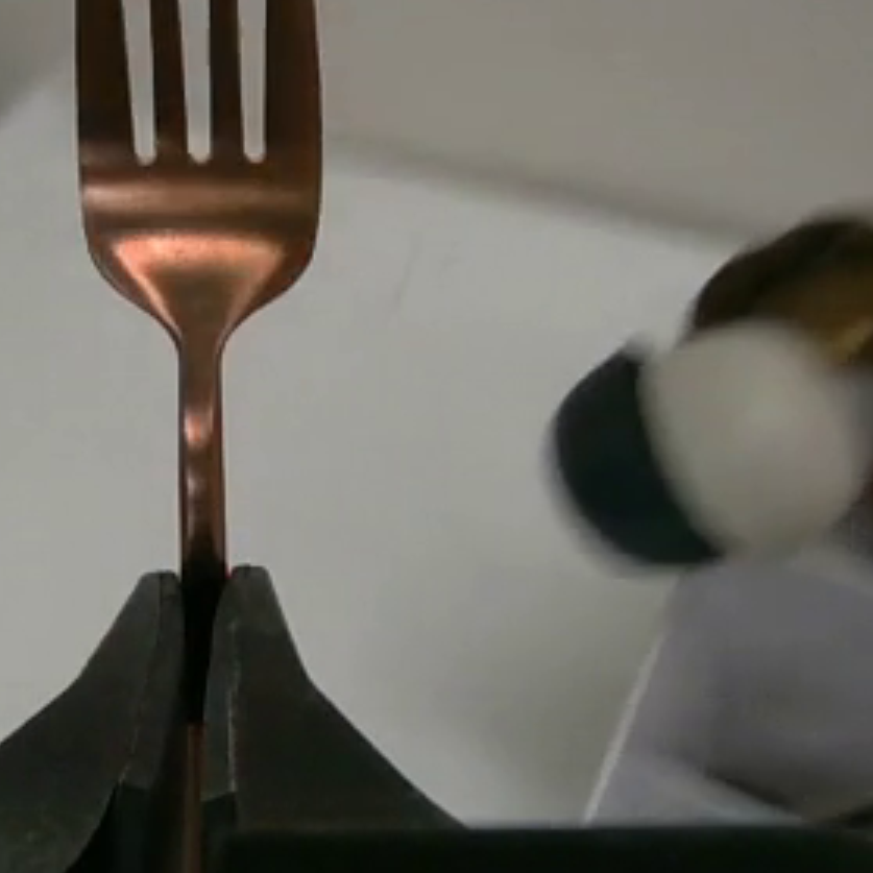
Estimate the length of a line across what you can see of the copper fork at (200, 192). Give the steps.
Real size: about 2.5 cm
Edges: (84, 197), (321, 188)
Size in pixels = sqrt((321 - 84)^2 + (197 - 188)^2) = 237 px
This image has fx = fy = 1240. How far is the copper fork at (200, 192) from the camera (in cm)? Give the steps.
Depth = focal length * real size / size in pixels = 1240 * 2.5 / 237 = 13.1 cm
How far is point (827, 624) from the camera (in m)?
0.263
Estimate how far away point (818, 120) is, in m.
0.409
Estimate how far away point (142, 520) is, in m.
0.483
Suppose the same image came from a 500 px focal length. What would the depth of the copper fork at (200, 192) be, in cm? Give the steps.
Depth = focal length * real size / size in pixels = 500 * 2.5 / 237 = 5.3 cm
